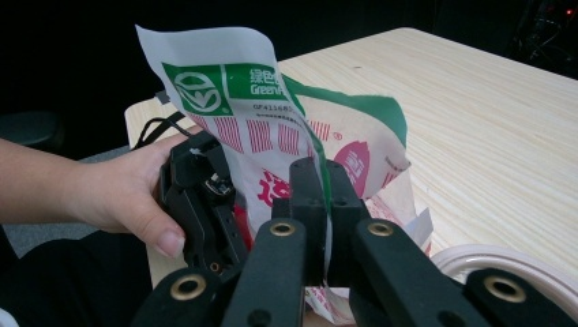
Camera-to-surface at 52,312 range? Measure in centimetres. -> It's 26.6 cm away.
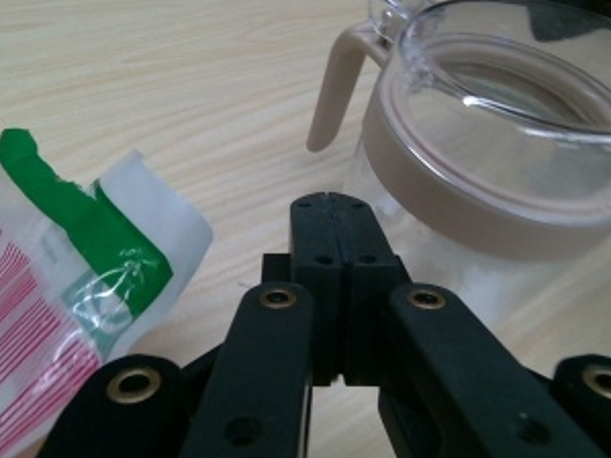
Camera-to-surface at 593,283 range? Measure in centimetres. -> It's 21.1 cm away.
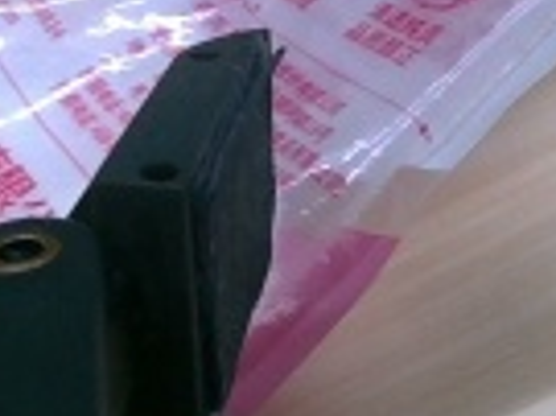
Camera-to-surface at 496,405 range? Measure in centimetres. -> It's 17.1 cm away.
